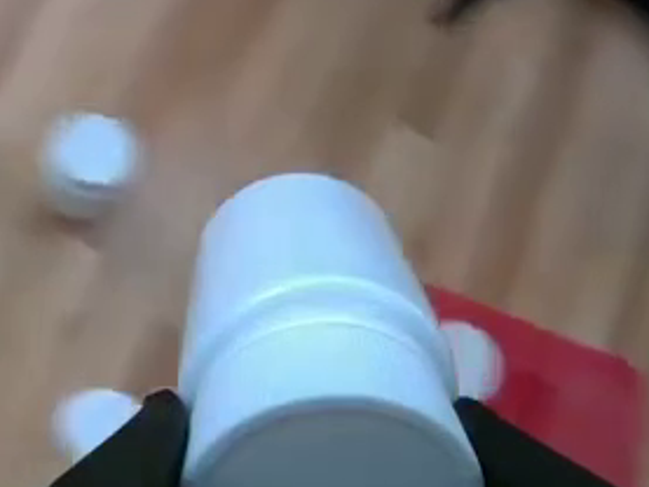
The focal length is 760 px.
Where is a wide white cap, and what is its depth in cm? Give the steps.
Pixel: (333, 476)
Endpoints: (186, 471), (479, 471)
Apparent size = 479 - 186 = 293 px
Actual size ≈ 3.2 cm
Distance = focal length × actual size / apparent size = 760 × 3.2 / 293 = 8.3 cm
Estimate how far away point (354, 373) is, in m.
0.085
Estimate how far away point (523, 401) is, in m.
0.481
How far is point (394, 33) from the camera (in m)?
0.515
